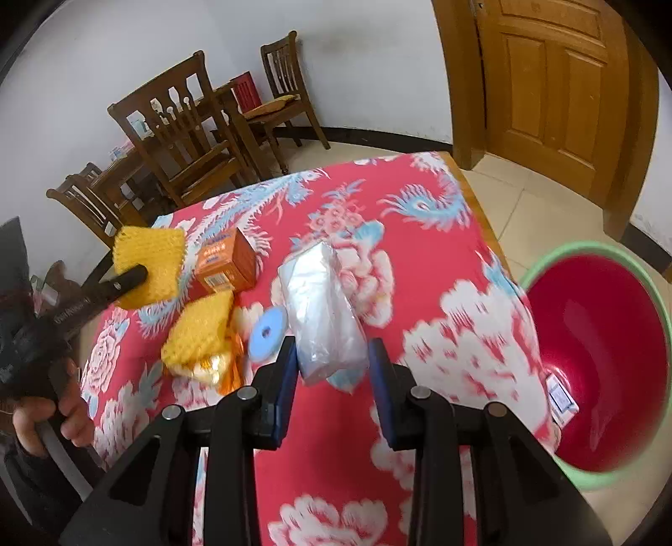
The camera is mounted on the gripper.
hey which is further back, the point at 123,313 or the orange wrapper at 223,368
point at 123,313

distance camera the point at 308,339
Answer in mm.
115

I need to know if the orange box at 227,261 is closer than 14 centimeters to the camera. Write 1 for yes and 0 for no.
0

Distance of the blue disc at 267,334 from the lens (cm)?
20.2

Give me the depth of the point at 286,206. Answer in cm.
31.8

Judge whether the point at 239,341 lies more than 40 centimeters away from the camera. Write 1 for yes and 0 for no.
0

